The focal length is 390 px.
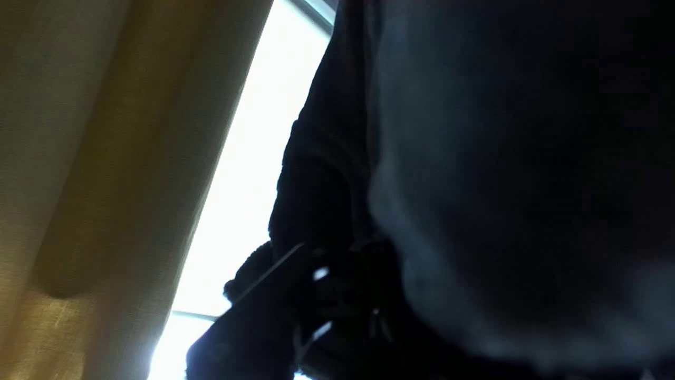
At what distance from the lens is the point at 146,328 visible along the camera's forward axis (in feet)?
1.489

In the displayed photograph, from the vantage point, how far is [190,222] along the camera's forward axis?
461 millimetres

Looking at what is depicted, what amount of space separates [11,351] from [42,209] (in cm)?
15.5

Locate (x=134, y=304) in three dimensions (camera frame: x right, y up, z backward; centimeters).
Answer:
(-23.8, -13.0, -44.6)

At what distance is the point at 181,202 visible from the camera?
1.505 ft

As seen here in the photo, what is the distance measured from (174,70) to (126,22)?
6.8cm

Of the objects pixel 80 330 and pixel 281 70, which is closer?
pixel 80 330

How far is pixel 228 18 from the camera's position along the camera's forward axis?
0.466 metres

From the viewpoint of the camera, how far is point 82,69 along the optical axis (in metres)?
0.409

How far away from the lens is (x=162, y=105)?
17.66 inches

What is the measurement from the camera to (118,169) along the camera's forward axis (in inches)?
17.13

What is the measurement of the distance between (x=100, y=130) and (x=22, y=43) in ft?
0.334

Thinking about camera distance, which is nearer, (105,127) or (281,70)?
(105,127)

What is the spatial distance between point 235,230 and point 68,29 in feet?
1.907

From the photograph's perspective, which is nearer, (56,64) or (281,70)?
(56,64)

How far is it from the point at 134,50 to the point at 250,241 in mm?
577

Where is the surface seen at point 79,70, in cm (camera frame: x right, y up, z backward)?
(-27.4, 12.7, -40.6)

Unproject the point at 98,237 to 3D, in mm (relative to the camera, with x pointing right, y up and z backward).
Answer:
(-270, -52, -432)

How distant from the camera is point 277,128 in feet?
3.283

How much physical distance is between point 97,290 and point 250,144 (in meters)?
0.560

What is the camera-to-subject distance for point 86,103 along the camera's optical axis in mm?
418
